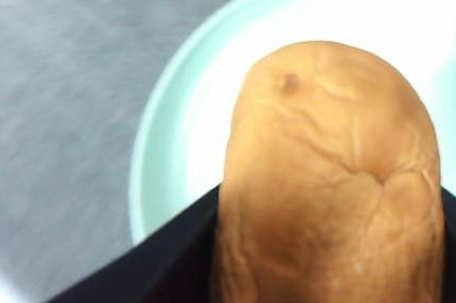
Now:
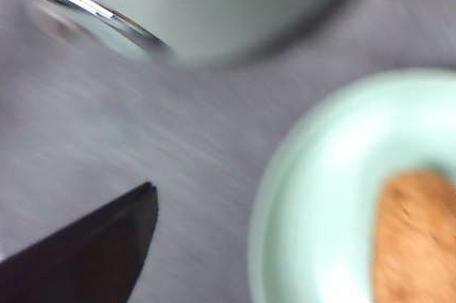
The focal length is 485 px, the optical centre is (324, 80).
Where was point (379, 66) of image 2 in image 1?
out of view
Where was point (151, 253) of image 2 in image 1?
[11, 126]
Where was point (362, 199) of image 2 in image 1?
hidden
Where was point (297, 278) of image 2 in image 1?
[190, 185]
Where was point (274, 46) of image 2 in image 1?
out of view
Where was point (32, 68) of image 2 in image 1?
out of view
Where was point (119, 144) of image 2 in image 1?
out of view
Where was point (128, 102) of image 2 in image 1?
out of view
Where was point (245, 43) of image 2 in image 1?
out of view
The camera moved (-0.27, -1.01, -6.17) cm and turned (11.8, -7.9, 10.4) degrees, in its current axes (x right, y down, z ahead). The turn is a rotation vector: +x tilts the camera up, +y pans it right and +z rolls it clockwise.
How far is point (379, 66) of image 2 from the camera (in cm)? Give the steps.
Same point in image 1: out of view, so can't triangulate
Depth ≈ 32.7 cm
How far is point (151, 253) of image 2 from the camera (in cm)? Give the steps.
Same point in image 1: (11, 126)
Lens distortion: small
Corrected for the turn = (11, 126) rotated by (-11.8, 7.9, -10.4) degrees = (107, 272)
Parallax in x = 107 - 151 = -44 px
Pixels from centre = 107 - 324 = -217 px
Depth = (focal length · move right - pixels from centre · move ahead) / parallax = (485 · (-0.27) - (-217) · (-6.17)) / (-44) = (-130.95 - 1338.89) / (-44) = -1469.84 / (-44) = 33.4 cm
